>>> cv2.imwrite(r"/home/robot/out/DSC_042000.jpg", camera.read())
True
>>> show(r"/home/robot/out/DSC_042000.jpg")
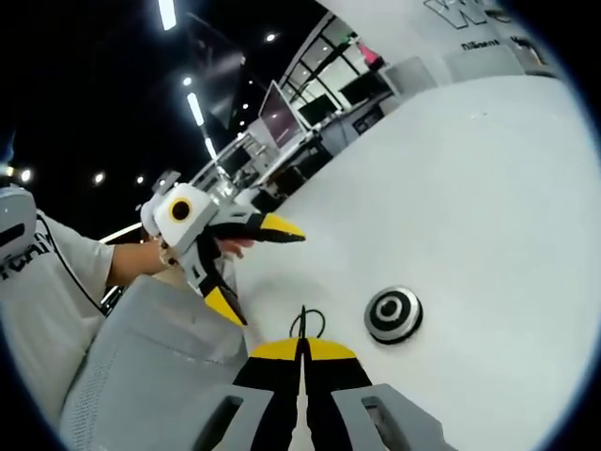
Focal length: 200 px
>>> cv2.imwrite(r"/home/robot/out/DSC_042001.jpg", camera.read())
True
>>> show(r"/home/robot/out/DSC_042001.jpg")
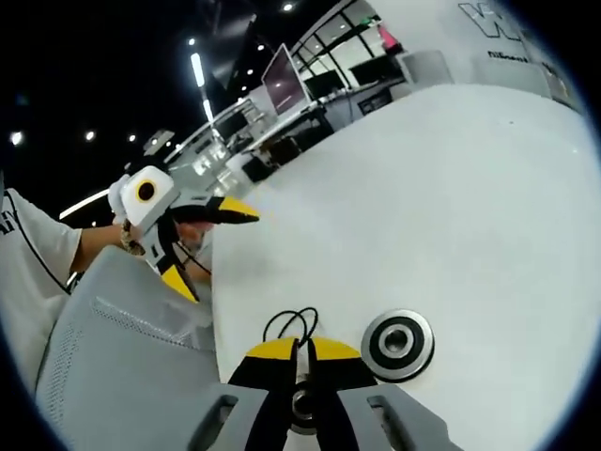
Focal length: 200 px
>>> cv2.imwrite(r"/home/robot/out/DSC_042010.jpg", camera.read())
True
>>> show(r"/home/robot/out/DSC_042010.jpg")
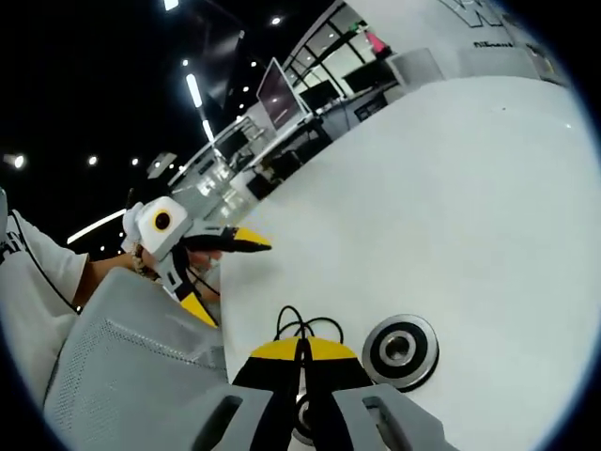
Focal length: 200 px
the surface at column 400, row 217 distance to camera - 17.9 centimetres.
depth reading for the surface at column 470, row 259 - 10.3 centimetres.
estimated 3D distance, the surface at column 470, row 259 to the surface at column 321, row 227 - 17.9 centimetres.
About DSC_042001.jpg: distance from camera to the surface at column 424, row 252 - 14.0 centimetres.
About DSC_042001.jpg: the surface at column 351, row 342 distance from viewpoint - 12.2 centimetres.
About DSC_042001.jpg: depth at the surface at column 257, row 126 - 394.4 centimetres.
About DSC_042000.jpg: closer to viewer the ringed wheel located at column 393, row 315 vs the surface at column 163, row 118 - The ringed wheel located at column 393, row 315.
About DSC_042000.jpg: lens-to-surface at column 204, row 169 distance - 440.2 centimetres.
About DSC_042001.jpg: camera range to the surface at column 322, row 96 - 205.6 centimetres.
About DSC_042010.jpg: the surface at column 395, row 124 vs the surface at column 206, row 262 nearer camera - The surface at column 206, row 262.
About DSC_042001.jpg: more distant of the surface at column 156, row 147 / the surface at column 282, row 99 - The surface at column 156, row 147.
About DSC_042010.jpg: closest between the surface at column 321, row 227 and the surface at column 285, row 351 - The surface at column 285, row 351.
